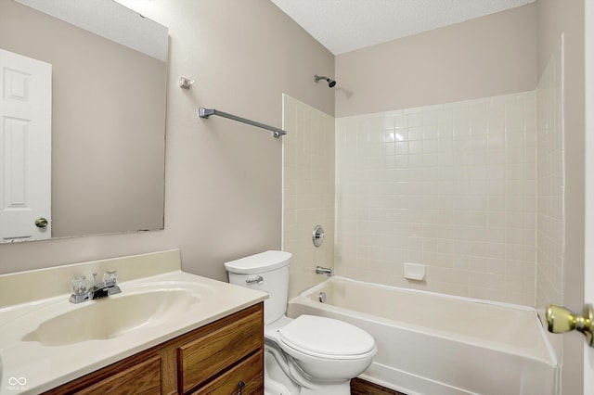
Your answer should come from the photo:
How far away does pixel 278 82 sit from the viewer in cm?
203

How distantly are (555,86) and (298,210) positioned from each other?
1592 millimetres

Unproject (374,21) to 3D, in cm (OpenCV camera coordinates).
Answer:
(57, -129, 217)

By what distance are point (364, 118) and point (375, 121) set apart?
108mm

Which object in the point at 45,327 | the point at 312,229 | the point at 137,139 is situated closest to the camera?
the point at 45,327

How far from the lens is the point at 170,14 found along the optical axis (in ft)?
4.38

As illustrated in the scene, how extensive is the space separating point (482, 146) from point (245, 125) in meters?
1.68

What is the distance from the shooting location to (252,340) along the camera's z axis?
1.05 metres

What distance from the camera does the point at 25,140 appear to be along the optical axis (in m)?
0.95

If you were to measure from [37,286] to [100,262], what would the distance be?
0.19 m

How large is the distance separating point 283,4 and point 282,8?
50mm

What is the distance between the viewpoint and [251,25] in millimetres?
1797

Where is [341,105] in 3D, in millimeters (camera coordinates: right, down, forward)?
(402, -842, 2711)

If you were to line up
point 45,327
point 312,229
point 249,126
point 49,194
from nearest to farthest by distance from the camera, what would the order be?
point 45,327, point 49,194, point 249,126, point 312,229

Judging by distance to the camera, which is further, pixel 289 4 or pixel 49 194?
pixel 289 4

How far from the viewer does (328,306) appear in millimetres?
2031

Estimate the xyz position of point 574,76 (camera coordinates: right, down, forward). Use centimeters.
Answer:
(104, -45, 112)

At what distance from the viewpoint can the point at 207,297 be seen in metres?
1.06

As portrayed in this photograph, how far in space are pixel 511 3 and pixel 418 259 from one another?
187 cm

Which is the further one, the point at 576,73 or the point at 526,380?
the point at 526,380

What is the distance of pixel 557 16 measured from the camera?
141 cm

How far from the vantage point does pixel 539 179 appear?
1.88 meters

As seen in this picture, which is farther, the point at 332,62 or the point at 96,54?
the point at 332,62
